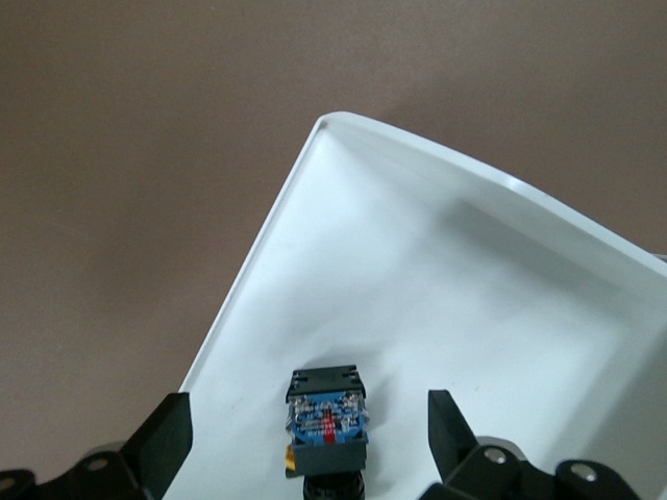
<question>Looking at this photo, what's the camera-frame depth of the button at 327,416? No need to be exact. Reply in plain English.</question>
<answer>The distance from the camera to the button at 327,416 is 0.18 meters.</answer>
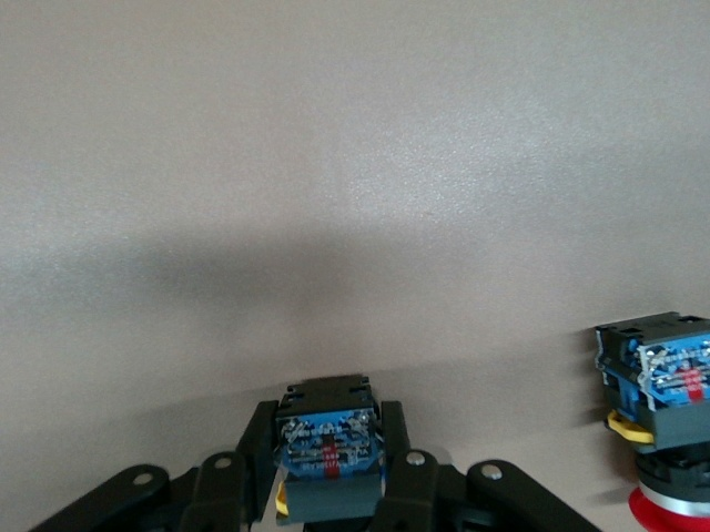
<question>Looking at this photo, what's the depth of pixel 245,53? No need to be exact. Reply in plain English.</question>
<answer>The distance from the camera to pixel 245,53 is 0.16 meters.</answer>
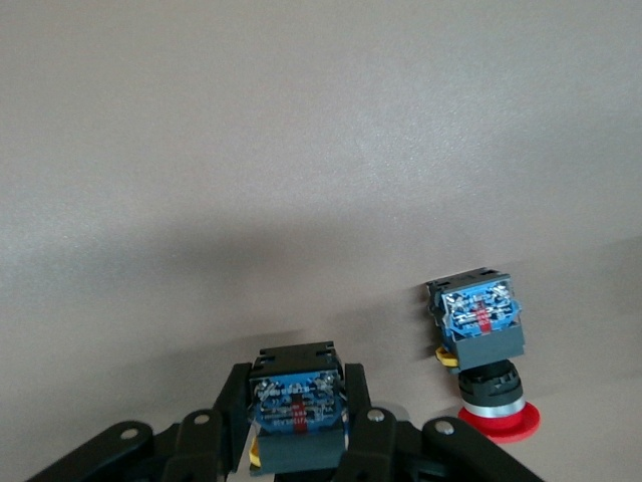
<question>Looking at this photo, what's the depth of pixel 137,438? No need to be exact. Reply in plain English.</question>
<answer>The distance from the camera to pixel 137,438 is 0.11 meters.</answer>
